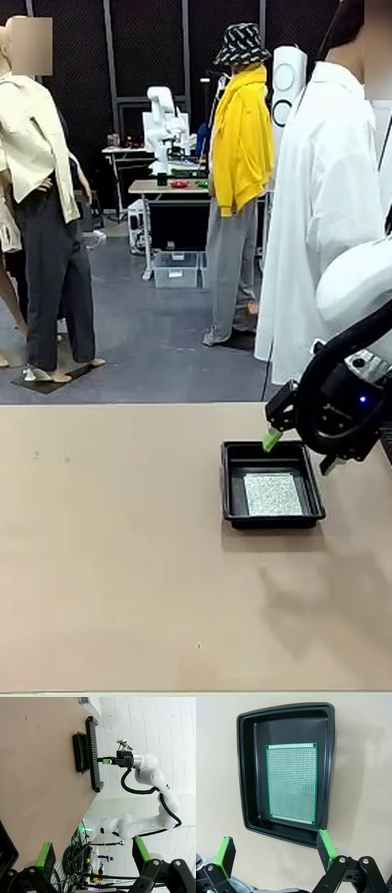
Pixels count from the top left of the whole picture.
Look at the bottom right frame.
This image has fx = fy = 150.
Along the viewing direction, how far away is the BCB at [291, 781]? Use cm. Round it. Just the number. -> 22
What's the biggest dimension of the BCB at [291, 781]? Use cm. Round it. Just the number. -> 12
